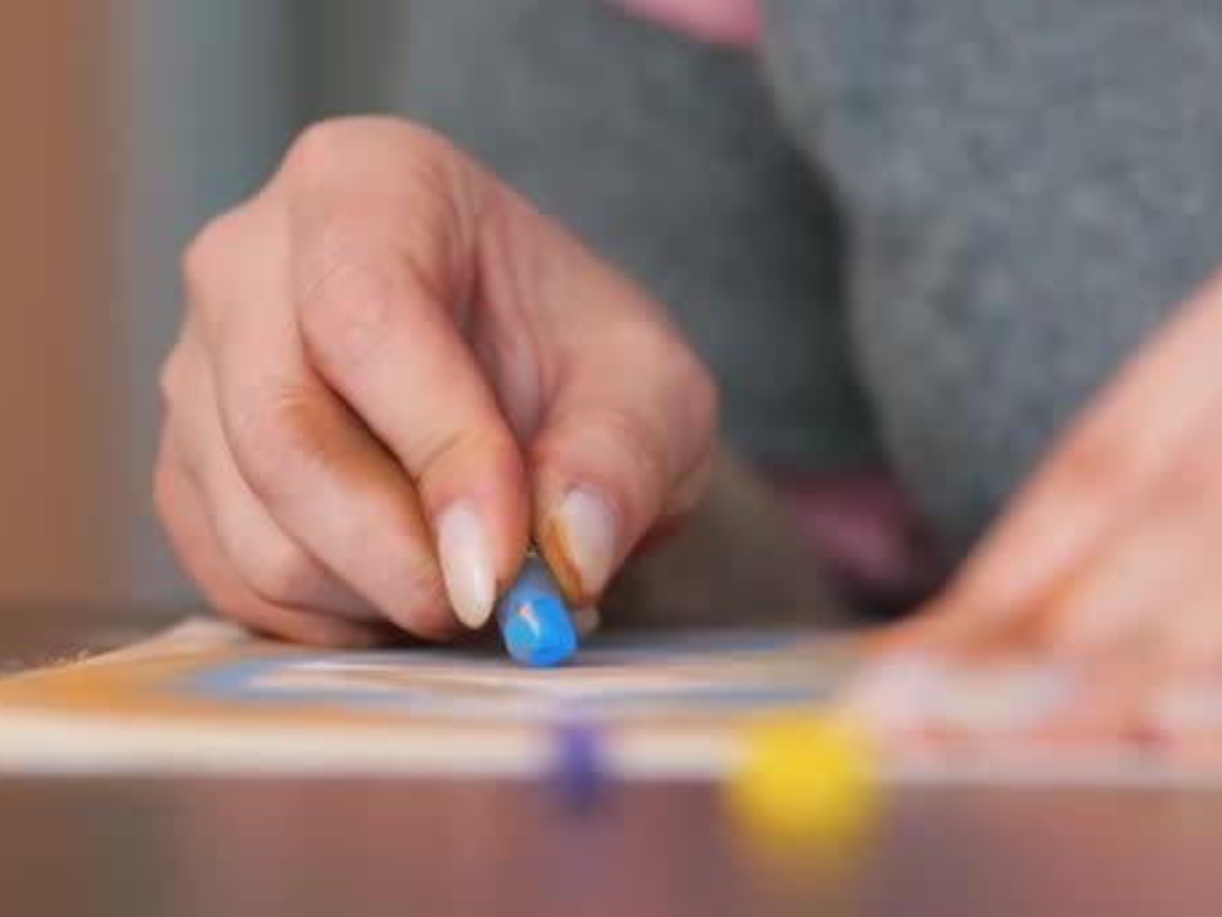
To pick up the blue oil pastel crayon near (537, 618), how wide is it across in meters? Round it. Leave out the unit.
0.01
Report the depth value at the blue oil pastel crayon near (537, 618). Report lengths in meters. Round it. Leave out the unit.
0.50
